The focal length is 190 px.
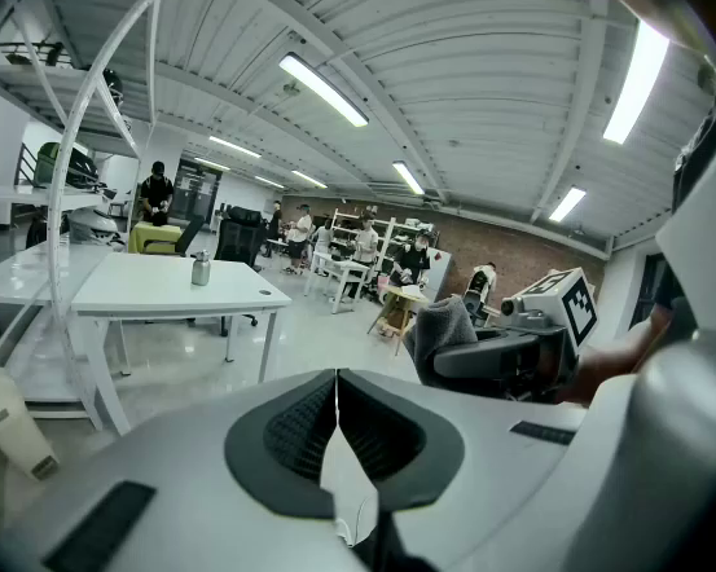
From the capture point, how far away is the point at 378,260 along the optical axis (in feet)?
16.248

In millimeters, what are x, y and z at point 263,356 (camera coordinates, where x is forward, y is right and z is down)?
(918, -481, 374)

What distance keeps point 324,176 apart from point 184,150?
4.395 m

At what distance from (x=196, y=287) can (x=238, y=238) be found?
142.3 cm

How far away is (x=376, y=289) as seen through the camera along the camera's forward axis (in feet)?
14.568

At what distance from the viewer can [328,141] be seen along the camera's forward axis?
10.715 feet

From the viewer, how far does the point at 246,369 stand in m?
1.278

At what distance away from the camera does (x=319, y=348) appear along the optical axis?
78.16 inches

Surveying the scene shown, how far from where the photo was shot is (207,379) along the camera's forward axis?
3.364 feet

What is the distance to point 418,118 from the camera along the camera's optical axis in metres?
2.038

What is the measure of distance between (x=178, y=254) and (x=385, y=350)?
238.0 cm

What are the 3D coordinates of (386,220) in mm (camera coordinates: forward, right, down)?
(5145, 794, -1764)

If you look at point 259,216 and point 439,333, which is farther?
point 259,216

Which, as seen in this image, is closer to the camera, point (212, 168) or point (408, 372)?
point (408, 372)

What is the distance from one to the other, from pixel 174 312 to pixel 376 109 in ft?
8.663

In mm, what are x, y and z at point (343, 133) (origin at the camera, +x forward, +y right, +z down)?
(2896, -191, -2687)

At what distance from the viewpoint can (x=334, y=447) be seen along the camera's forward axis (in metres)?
1.013

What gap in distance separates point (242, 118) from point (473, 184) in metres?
4.705

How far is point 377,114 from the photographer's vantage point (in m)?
1.873

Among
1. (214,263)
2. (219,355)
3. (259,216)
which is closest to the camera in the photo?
(214,263)

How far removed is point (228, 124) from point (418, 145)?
393.6 cm

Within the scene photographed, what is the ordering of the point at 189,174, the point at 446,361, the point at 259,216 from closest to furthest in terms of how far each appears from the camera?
the point at 446,361 → the point at 259,216 → the point at 189,174

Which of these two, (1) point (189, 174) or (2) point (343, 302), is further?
(1) point (189, 174)
